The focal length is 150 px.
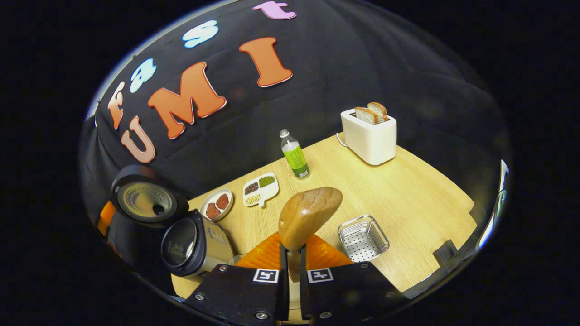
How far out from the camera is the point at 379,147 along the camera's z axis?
37.9 centimetres

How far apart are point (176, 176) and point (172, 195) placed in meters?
0.476

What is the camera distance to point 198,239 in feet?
0.798

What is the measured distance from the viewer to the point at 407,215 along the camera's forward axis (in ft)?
0.829

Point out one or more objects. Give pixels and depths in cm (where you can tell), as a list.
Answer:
- wooden table (408, 189): 30.5 cm
- chopstick holder (363, 238): 26.2 cm
- wooden spoon (308, 218)
- divided white dish (259, 188): 56.2 cm
- small round dish (216, 205): 57.3 cm
- white toaster (369, 136): 37.1 cm

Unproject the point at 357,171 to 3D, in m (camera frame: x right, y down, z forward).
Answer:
(0.225, 0.019, 0.455)

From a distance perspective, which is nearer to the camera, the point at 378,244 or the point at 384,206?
the point at 378,244

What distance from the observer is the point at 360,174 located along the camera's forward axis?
439 millimetres

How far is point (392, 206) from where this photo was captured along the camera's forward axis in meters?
0.294

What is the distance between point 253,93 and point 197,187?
0.661 m

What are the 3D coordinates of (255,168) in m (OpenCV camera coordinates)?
(-0.187, 0.013, 0.759)

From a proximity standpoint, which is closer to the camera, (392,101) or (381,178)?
(381,178)

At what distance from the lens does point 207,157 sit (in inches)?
25.66

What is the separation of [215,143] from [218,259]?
0.572 m

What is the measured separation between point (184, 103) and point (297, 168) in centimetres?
60.3

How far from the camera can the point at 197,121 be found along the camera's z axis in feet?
1.762

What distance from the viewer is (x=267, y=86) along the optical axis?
1.759 feet

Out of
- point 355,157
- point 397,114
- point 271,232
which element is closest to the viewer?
point 271,232
